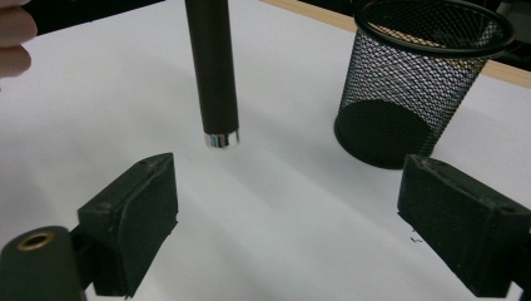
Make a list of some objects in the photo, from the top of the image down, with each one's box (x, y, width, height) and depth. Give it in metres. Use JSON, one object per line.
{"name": "black mesh pen holder", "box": [334, 0, 179, 169], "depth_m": 0.155}
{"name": "black cylindrical marker", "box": [185, 0, 54, 148], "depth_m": 0.113}

